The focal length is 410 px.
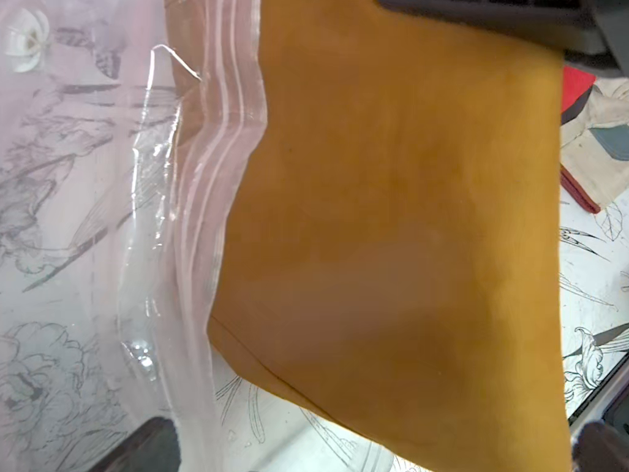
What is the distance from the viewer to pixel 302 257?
0.628 feet

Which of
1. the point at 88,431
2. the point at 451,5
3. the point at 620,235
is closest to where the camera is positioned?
the point at 451,5

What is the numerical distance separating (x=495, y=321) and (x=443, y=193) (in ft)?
0.140

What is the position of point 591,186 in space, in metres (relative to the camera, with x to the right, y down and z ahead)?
(0.327, -0.055, 0.438)

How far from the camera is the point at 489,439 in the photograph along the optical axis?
14.7 cm

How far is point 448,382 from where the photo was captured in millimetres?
151

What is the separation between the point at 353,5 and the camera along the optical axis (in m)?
0.146

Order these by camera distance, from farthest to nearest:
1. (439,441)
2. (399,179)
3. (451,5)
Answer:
(439,441) > (399,179) > (451,5)

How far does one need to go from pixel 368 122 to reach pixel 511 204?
59 millimetres

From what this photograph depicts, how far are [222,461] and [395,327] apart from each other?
0.223 m

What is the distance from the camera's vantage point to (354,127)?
15.4 centimetres

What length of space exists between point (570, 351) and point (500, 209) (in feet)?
1.114

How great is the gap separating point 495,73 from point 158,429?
0.121 m

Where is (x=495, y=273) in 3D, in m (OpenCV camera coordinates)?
(0.058, 0.011, 0.124)

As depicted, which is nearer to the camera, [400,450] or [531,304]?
[531,304]

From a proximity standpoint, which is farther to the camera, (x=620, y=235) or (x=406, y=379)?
(x=620, y=235)

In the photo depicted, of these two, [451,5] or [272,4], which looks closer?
[451,5]

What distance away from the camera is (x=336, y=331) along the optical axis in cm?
19.2

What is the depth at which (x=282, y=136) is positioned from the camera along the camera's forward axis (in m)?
0.184

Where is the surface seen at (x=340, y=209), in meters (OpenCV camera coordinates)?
(0.011, -0.011, 0.168)

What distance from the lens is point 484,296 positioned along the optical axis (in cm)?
12.9

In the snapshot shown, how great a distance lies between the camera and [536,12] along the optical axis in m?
0.094

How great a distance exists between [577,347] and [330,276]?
12.91 inches
